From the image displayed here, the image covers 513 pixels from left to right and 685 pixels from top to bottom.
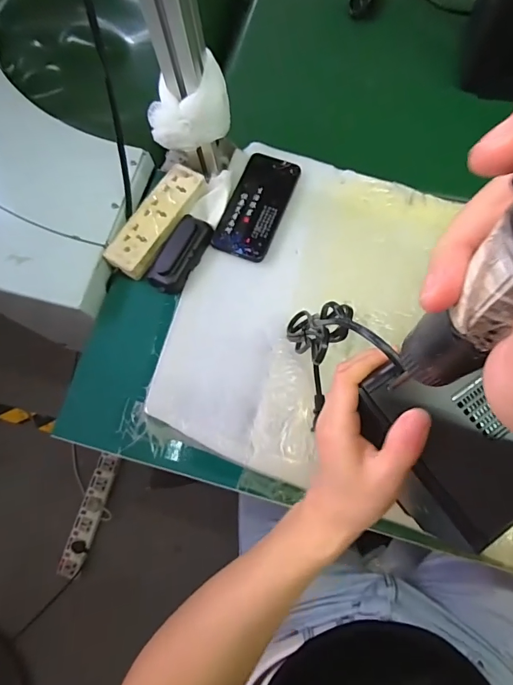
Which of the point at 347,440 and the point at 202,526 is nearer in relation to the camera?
the point at 347,440

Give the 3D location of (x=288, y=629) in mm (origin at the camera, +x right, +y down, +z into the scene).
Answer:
(38, 344, 495)

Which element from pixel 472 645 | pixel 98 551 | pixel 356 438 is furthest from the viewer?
pixel 98 551

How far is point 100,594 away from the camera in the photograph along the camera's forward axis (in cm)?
111.7

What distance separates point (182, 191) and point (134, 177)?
0.260ft

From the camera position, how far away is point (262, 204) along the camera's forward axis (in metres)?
0.555

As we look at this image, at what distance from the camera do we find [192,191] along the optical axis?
561mm

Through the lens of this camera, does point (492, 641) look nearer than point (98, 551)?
Yes

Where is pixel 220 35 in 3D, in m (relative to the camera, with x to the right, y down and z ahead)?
(-0.069, -0.591, 0.796)

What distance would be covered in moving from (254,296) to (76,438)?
0.909 feet

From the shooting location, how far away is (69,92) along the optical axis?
0.709 meters

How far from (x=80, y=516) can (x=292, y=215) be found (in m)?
1.087

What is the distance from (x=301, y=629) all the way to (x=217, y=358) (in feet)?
1.101

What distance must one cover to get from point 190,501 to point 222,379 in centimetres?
81.4

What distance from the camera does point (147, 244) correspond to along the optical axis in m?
0.538

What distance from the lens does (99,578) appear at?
112.9 centimetres

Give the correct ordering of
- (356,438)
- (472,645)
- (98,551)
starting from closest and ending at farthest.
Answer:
(356,438) < (472,645) < (98,551)

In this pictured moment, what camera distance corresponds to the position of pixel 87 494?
3.959 ft

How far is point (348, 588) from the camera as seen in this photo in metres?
0.535

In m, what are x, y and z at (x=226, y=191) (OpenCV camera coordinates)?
(-0.042, -0.208, 0.570)

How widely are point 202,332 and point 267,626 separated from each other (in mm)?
318

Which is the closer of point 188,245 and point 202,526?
point 188,245

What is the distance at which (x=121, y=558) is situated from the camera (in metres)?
1.148
